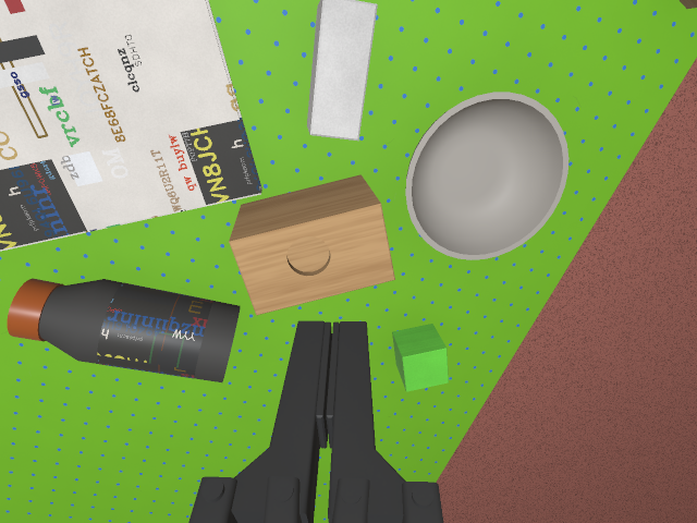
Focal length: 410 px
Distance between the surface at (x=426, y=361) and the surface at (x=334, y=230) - 11.6 cm
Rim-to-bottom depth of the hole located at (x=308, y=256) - 0.4 cm
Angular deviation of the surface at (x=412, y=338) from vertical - 0 deg
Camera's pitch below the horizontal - 64 deg
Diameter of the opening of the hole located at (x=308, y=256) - 1.9 cm
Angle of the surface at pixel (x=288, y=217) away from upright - 0 deg
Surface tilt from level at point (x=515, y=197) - 44 deg
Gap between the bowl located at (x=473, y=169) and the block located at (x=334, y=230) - 1.7 cm
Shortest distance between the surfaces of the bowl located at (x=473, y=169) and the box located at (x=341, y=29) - 2.9 cm
